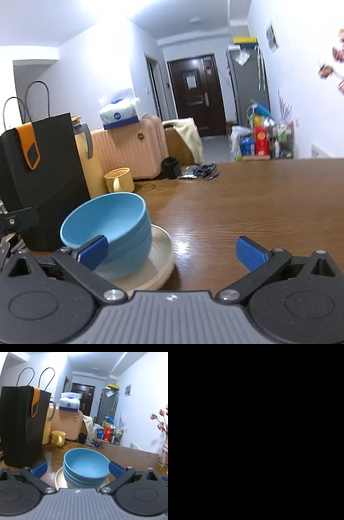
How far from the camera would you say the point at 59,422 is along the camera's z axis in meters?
0.717

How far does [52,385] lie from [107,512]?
3148mm

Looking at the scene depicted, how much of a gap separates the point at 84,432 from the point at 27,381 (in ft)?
9.718

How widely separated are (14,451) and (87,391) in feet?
16.878

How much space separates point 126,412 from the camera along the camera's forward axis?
90.33 inches

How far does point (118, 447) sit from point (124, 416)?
1867 millimetres

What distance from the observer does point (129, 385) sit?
86.81 inches

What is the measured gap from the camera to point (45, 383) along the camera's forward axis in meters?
2.524

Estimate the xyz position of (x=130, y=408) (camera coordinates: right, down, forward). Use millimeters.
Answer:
(1137, -676, 2084)

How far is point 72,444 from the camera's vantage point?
72.5cm

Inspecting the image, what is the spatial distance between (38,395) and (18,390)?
9.0 cm

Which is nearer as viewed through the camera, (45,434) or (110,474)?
(110,474)

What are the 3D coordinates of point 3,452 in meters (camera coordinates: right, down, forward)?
(-0.344, 0.070, 0.299)

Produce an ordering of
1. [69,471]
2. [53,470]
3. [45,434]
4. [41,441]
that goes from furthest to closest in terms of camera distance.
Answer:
[45,434] > [41,441] > [53,470] > [69,471]

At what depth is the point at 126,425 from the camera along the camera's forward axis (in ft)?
7.253

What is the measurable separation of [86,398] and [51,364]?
9.324ft

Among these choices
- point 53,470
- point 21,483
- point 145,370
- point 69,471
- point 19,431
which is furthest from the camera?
point 145,370

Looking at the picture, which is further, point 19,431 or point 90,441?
point 90,441

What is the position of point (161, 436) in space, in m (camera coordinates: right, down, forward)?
(1.026, 0.001, 0.968)

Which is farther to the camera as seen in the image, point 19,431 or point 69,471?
point 19,431

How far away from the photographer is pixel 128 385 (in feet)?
7.340

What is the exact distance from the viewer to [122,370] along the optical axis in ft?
8.627

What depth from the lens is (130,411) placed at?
6.826ft
